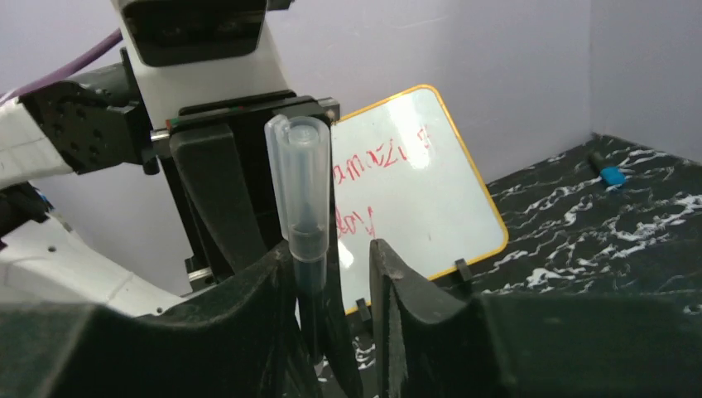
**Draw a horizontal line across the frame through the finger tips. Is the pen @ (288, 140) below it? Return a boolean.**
false

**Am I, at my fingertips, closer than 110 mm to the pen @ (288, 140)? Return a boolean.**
true

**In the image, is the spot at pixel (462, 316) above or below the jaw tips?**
below

